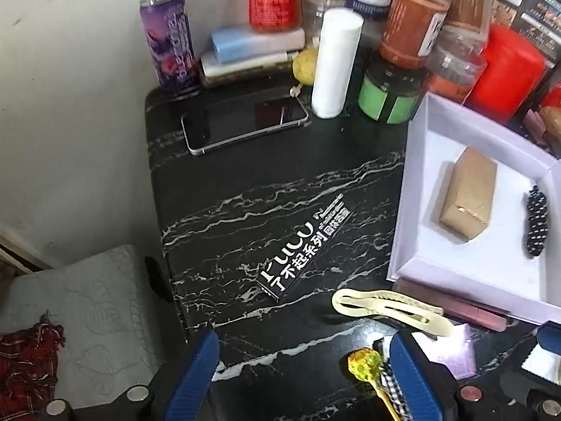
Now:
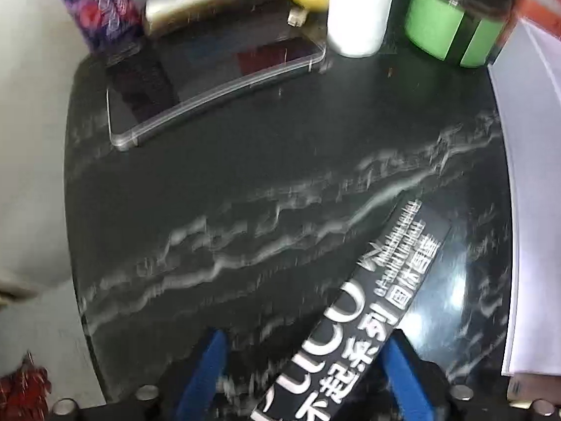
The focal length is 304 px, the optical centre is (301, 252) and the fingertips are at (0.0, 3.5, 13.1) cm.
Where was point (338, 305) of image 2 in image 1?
[301, 231]
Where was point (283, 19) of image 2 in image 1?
[287, 89]
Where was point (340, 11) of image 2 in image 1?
[318, 92]
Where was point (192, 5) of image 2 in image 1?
[233, 72]
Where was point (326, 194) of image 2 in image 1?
[300, 187]
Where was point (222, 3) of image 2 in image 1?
[251, 72]
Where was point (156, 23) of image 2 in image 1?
[210, 79]
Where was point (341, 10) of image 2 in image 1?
[319, 92]
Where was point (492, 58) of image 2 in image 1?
[411, 117]
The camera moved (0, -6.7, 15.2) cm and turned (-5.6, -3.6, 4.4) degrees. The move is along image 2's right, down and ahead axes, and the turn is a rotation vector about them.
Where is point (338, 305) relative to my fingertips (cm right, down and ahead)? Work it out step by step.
Same point in image 1: (301, 231)
Lens distortion: small
With the camera's turn undone = (301, 231) rotated by (5.6, 3.6, -4.4) degrees = (317, 200)
Disparity in y = 200 - 305 = -105 px
Pixels from centre = 200 - 252 = -52 px
Depth = (focal length * move down - pixels from centre * move ahead) / disparity = (304 * (-6.7) - (-52) * 15.2) / (-105) = (-2036.8 - (-790.4)) / (-105) = -1246.4 / (-105) = 11.9 cm
Right of the camera = (x - centre x) * depth / focal length = (338 - 301) * 11.9 / 304 = 1.4 cm
Down from the camera = (y - centre y) * depth / focal length = (305 - 252) * 11.9 / 304 = 2.1 cm
From the fingertips = (right, down, depth) - fingertips = (1.4, 2.1, 11.9) - (0.0, 3.5, 13.1) = (1.4, -1.4, -1.2) cm
Between the fingers? maybe
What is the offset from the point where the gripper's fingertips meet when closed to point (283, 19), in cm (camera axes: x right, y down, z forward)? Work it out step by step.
Same point in image 1: (287, 89)
Lens distortion: too large to triangulate
Estimated depth: about 17.7 cm
Right of the camera: about -1.3 cm
Down from the camera: about -17.4 cm
From the fingertips = (right, down, depth) - fingertips = (-1.3, -17.4, 17.7) - (0.0, 3.5, 13.1) = (-1.3, -20.9, 4.6) cm
Between the fingers? no
